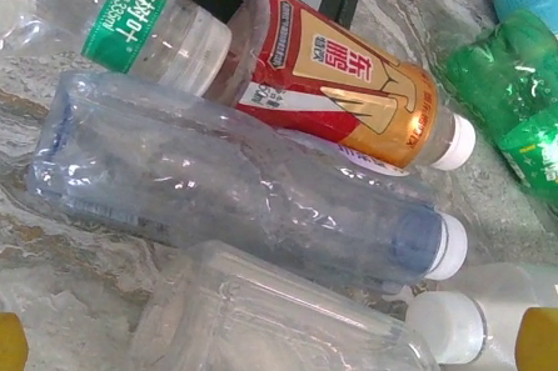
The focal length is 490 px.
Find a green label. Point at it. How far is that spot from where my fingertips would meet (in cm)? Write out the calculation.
Where the fingertips would meet: at (268, 338), depth: about 9.3 cm
Green label: at (120, 34), depth: about 17.6 cm
Ahead = object depth - fingertip depth = 17.6 - 9.3 = 8.3 cm
Right of the fingertips: about -5.2 cm
Down from the fingertips: about -7.8 cm
Distance = sqrt(ahead^2 + right^2 + down^2) = sqrt(8.3^2 + (-5.2)^2 + (-7.8)^2) = 12.5 cm
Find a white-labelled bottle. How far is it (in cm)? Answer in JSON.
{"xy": [468, 321], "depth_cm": 20.5}
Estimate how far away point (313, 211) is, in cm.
17.5
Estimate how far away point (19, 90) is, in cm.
19.4
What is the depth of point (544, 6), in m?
0.341
